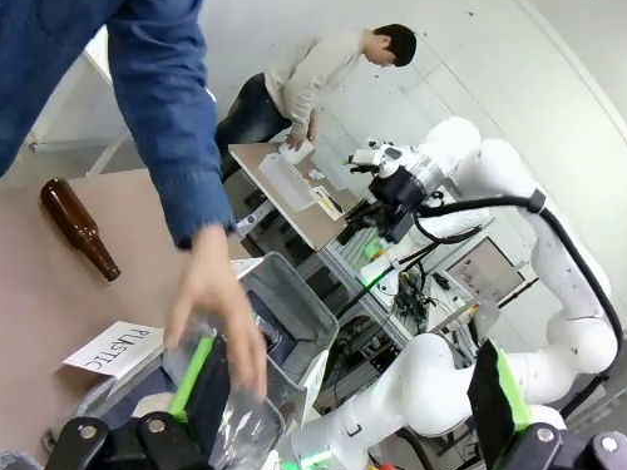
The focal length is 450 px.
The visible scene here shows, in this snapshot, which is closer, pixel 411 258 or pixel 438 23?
pixel 411 258

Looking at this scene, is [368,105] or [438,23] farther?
[368,105]

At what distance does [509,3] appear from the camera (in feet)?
8.920

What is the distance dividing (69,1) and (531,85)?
3.114 meters

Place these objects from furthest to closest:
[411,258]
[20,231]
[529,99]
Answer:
[529,99] → [411,258] → [20,231]

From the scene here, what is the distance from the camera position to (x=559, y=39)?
2.635 metres

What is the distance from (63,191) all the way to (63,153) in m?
1.930

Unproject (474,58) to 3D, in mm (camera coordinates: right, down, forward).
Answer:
(1141, -1260, 2934)

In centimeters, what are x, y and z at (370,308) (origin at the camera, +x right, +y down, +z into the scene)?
(24.0, 31.1, 188.9)

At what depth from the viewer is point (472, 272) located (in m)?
2.617

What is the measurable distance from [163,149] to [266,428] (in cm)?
42.2

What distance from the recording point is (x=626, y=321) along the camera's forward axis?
117.61 inches

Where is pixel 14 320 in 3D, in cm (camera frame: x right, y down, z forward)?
(-39.6, 11.1, 50.4)

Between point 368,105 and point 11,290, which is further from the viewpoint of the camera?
point 368,105

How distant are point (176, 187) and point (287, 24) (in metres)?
2.930

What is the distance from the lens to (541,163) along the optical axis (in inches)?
116.28

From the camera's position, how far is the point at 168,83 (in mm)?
557

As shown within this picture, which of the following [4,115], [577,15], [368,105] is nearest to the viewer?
[4,115]

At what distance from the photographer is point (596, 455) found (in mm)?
78

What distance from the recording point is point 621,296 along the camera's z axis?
296.1 centimetres

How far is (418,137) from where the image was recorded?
323.9cm

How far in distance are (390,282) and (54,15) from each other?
1.714 meters

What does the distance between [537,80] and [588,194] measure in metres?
0.901
